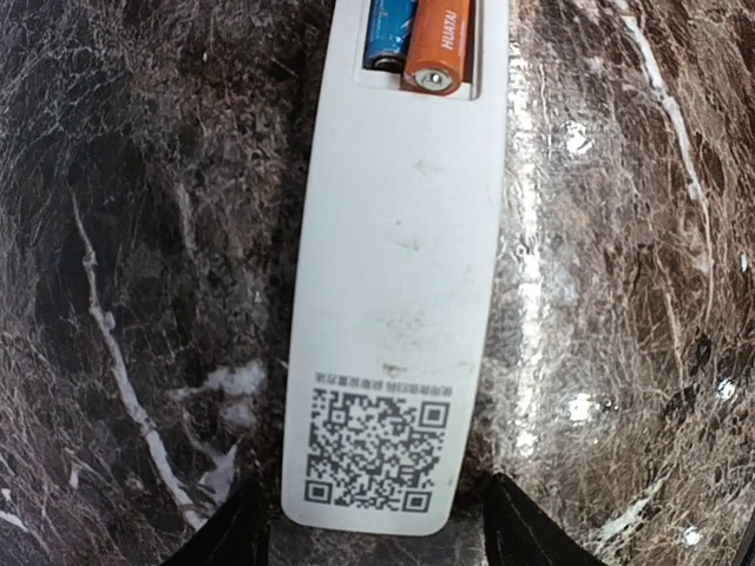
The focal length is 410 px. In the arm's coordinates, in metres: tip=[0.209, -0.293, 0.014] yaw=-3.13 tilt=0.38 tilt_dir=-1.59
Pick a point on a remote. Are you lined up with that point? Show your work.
Remote: pixel (394, 295)
Going straight down, the gripper lands at: (377, 499)
Offset right in the picture: about 0.004 m
Offset up in the picture: about 0.053 m
Picture right, in the arm's axes = (cos(yaw), sin(yaw)) = (cos(-3.13), sin(-3.13)) = (-1.000, -0.012)
Picture up, in the arm's axes = (-sin(yaw), cos(yaw)) = (0.012, -1.000)
Move = offset right * picture right + offset up * picture up = 0.004 * (-1.000, -0.012) + 0.053 * (0.012, -1.000) = (-0.003, -0.053) m
Target = tip + move = (0.209, -0.293) + (-0.003, -0.053) = (0.206, -0.346) m
Distance to move = sqrt((-0.003)^2 + (-0.053)^2) = 0.053 m
Lined up (within 0.02 m)? 0.053 >= 0.02, so no
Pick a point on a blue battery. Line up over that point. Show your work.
Blue battery: pixel (387, 30)
Going straight down, the gripper lands at: (377, 499)
Offset right in the picture: about 0.003 m
Offset up in the picture: about 0.103 m
Picture right, in the arm's axes = (cos(yaw), sin(yaw)) = (cos(-3.13), sin(-3.13)) = (-1.000, -0.012)
Picture up, in the arm's axes = (-sin(yaw), cos(yaw)) = (0.012, -1.000)
Move = offset right * picture right + offset up * picture up = 0.003 * (-1.000, -0.012) + 0.103 * (0.012, -1.000) = (-0.002, -0.103) m
Target = tip + move = (0.209, -0.293) + (-0.002, -0.103) = (0.207, -0.396) m
Distance to move = sqrt((-0.002)^2 + (-0.103)^2) = 0.103 m
Lined up already (within 0.02 m)? 0.103 >= 0.02, so no
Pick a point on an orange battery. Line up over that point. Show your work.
Orange battery: pixel (439, 41)
Going straight down, the gripper lands at: (377, 499)
Offset right in the picture: about 0.012 m
Offset up in the picture: about 0.098 m
Picture right, in the arm's axes = (cos(yaw), sin(yaw)) = (cos(-3.13), sin(-3.13)) = (-1.000, -0.012)
Picture up, in the arm's axes = (-sin(yaw), cos(yaw)) = (0.012, -1.000)
Move = offset right * picture right + offset up * picture up = 0.012 * (-1.000, -0.012) + 0.098 * (0.012, -1.000) = (-0.011, -0.098) m
Target = tip + move = (0.209, -0.293) + (-0.011, -0.098) = (0.198, -0.391) m
Distance to move = sqrt((-0.011)^2 + (-0.098)^2) = 0.099 m
Lined up already (within 0.02 m)? 0.099 >= 0.02, so no
